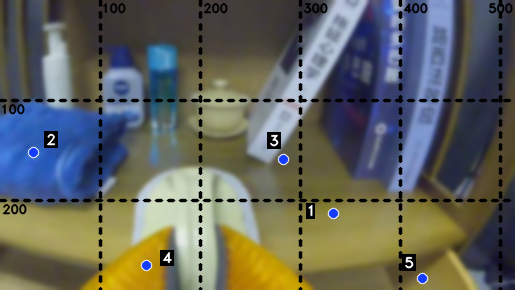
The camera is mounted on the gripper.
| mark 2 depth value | 22.1 cm |
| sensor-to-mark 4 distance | 10.5 cm |
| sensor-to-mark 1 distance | 28.4 cm |
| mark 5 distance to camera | 27.1 cm |
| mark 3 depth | 38.5 cm |
